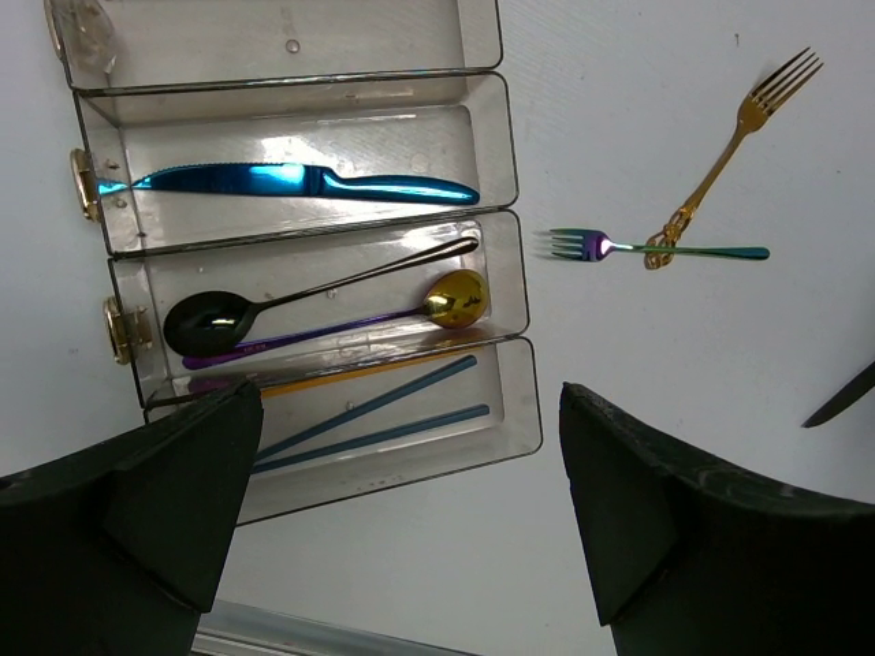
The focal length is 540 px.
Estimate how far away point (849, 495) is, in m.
0.507
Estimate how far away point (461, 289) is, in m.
0.370
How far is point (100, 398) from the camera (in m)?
0.331
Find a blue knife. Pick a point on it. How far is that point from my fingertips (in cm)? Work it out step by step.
Where the fingertips would meet: pixel (408, 393), depth ≈ 14.9 cm
Blue knife: pixel (290, 178), depth ≈ 34.2 cm
Forward = object depth - fingertip depth = 34.2 - 14.9 = 19.3 cm
Right of the fingertips ≈ -8.2 cm
Down from the fingertips ≈ -11.6 cm
Total distance = √(forward² + right² + down²) = √(19.3² + (-8.2)² + (-11.6)²) = 24.0 cm
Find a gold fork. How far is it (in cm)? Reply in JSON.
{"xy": [763, 101], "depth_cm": 42.8}
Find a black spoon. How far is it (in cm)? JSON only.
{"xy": [208, 321], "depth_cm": 32.0}
